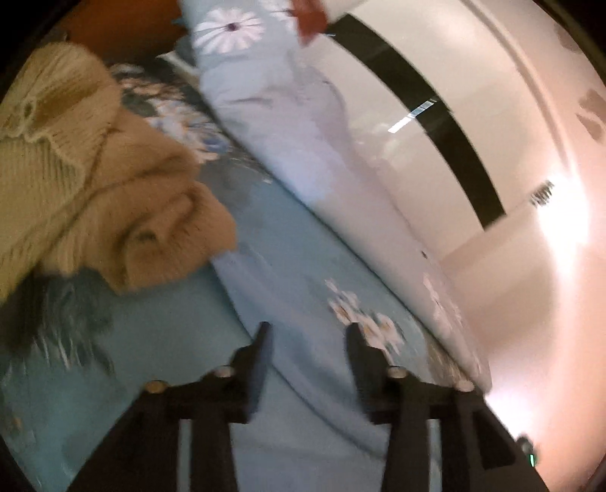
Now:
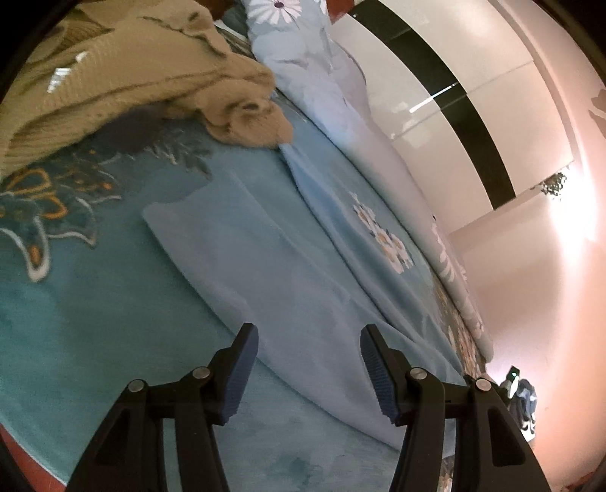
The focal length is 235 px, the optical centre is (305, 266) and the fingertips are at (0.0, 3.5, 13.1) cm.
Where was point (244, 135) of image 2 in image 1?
[149, 278]
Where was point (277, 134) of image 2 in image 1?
[208, 245]
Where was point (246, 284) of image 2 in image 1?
out of view
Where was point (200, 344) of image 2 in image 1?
out of view
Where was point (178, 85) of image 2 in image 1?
[26, 255]
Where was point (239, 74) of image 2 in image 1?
[124, 176]
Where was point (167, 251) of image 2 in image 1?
out of view
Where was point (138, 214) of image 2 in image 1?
out of view
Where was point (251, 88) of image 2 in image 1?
[150, 193]
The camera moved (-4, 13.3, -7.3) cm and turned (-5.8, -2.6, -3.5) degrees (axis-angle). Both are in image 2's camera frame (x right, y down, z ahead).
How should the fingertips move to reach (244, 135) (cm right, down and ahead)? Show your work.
Same point in image 1: (149, 278)
Lens distortion: too large to triangulate
Estimated depth: about 22.9 cm
Right of the camera: about -6.9 cm
Down from the camera: about -14.8 cm
Offset = (right, down, depth) - fingertips = (-6.9, -14.8, 22.9) - (0.0, 3.5, 13.1) = (-6.9, -18.3, 9.8) cm
If I closed now, would that point be between the fingertips? no
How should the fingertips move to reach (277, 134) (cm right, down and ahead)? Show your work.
Same point in image 1: (208, 245)
Lens distortion: too large to triangulate
Estimated depth: about 27.4 cm
Right of the camera: about -3.7 cm
Down from the camera: about -17.5 cm
Offset = (right, down, depth) - fingertips = (-3.7, -17.5, 27.4) - (0.0, 3.5, 13.1) = (-3.7, -21.0, 14.3) cm
If I closed now, would that point be between the fingertips? no
